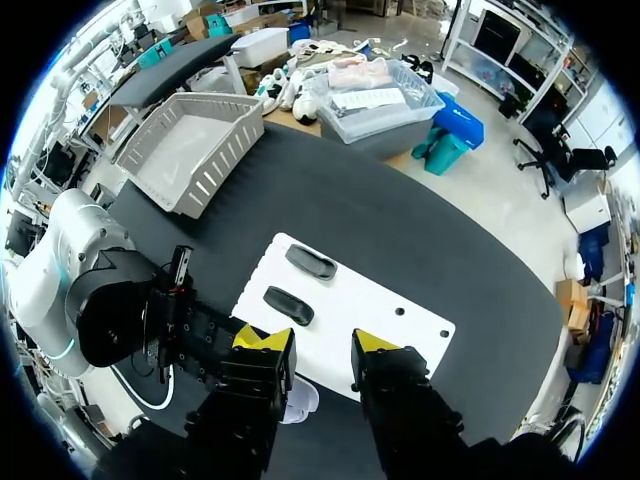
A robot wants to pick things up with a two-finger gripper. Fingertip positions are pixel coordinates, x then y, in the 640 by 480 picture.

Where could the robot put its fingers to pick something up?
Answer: [[303, 280], [320, 249]]

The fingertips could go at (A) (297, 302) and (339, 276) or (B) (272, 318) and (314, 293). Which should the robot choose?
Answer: B

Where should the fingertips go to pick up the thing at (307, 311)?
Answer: [[281, 320], [300, 288]]

